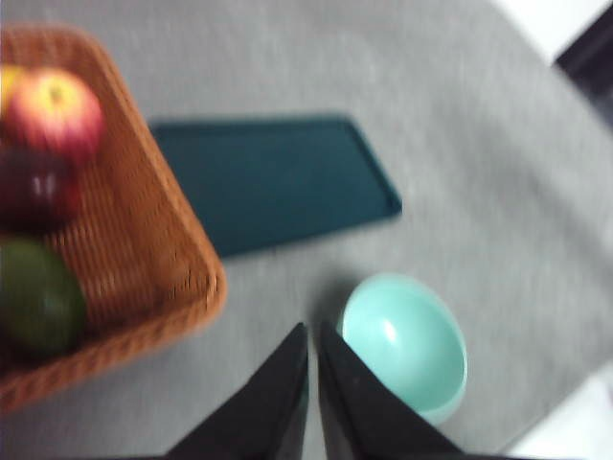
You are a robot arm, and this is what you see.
Measuring sideways from the wicker basket seen at [137, 248], which edge of the frame, left or right, could a ruler reach in the shortest distance?
Answer: left
From the camera's view, which way should the gripper move to get away from the yellow fruit seen at [11, 72]: right or left?
Answer: right
Which side of the photo is the yellow fruit seen at [11, 72] on, left or right?
Answer: left
To bring the wicker basket seen at [137, 248] to the middle of the view, should the image content be dragged right or left?
Answer: right
